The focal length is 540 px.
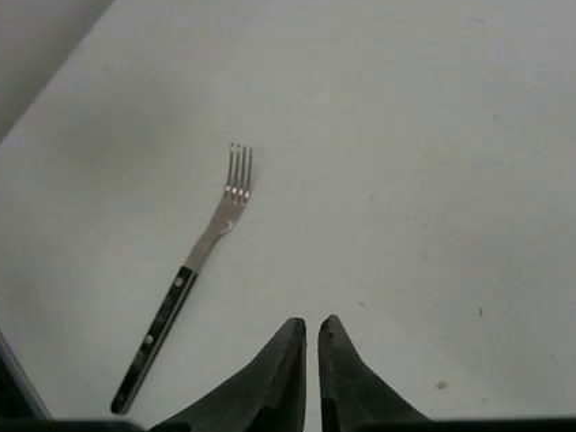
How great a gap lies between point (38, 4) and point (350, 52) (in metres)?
0.370

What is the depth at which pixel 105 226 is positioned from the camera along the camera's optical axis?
477 mm

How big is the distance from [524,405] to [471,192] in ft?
0.424

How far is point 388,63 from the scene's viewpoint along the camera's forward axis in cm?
40.0

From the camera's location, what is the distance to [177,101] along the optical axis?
49.9cm

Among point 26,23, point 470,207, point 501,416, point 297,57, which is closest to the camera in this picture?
point 501,416

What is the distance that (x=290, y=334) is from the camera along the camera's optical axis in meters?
0.126

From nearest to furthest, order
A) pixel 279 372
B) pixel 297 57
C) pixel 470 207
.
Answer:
pixel 279 372 < pixel 470 207 < pixel 297 57

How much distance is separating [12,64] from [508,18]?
510 mm

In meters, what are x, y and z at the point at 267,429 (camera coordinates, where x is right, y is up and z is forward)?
(-0.003, -0.030, 0.075)

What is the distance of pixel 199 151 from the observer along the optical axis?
0.458 metres

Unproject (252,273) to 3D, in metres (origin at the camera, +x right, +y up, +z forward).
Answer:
(-0.024, -0.041, 0.381)

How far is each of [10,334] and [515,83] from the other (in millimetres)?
451

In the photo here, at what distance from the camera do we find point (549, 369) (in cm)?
26.3

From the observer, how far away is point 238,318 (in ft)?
1.216

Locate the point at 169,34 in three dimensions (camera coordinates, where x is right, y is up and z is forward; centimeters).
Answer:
(-11.4, 17.5, 54.8)

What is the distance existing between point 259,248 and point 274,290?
0.036 meters

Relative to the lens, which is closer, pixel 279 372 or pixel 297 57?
pixel 279 372

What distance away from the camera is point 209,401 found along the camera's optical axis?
89mm

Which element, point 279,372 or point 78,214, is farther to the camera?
point 78,214

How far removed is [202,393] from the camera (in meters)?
0.360

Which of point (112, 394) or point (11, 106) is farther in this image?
point (11, 106)

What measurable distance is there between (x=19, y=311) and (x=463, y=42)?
42.6cm
